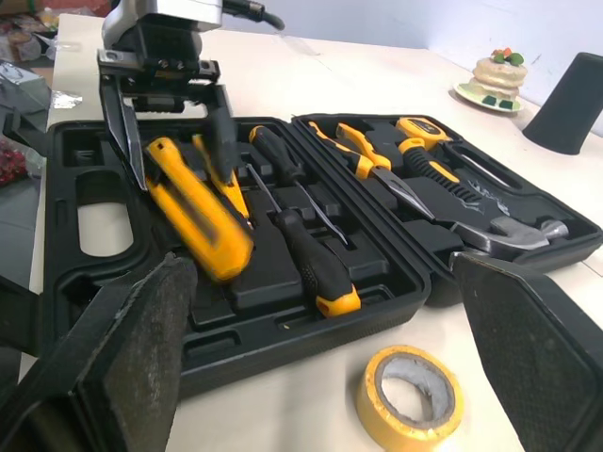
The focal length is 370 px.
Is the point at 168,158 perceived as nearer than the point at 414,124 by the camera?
Yes

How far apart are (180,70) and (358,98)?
13.48 inches

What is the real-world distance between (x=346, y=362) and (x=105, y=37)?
9.96 inches

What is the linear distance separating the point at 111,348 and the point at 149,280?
0.02 meters

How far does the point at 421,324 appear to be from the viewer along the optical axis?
0.22 m

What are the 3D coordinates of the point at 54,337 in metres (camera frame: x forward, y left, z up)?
(0.146, 0.096, -0.044)

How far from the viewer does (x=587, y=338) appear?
58mm

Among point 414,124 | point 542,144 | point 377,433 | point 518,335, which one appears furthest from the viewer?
point 542,144

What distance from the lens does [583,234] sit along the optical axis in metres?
0.29

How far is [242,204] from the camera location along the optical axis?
0.25 metres

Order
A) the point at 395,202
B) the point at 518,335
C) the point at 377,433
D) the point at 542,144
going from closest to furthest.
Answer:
1. the point at 518,335
2. the point at 377,433
3. the point at 395,202
4. the point at 542,144

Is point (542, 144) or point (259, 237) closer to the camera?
point (259, 237)

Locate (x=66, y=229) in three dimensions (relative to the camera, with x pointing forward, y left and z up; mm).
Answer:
(193, 121, -2)

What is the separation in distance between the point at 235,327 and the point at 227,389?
0.099 feet

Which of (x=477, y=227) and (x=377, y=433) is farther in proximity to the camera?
(x=477, y=227)

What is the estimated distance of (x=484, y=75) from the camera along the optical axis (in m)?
0.60

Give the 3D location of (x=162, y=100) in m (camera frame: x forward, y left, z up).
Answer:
(0.271, 0.099, 0.092)

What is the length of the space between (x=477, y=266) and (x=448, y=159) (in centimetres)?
30.8

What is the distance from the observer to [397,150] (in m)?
0.35

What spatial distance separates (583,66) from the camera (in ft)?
1.58

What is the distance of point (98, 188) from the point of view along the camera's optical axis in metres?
0.24

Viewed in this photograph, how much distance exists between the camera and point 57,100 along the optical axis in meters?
0.36

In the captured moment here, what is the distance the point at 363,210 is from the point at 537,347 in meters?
0.19
